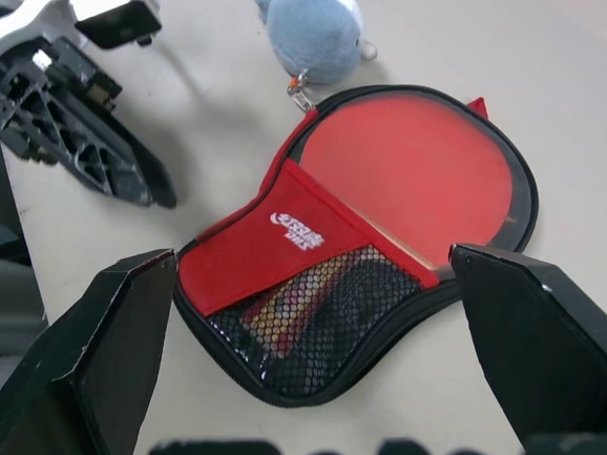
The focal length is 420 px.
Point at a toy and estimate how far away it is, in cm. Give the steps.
Location: (311, 18)
Opposite edges: (272, 44), (358, 8)
Apparent size = √((358 - 272)² + (44 - 8)²) = 93 px
Real size ≈ 6.9 cm
Distance = focal length · real size / apparent size = 420 · 6.9 / 93 = 31.2 cm
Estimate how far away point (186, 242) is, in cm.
26.4
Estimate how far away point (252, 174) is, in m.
0.294
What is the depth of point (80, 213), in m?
0.265
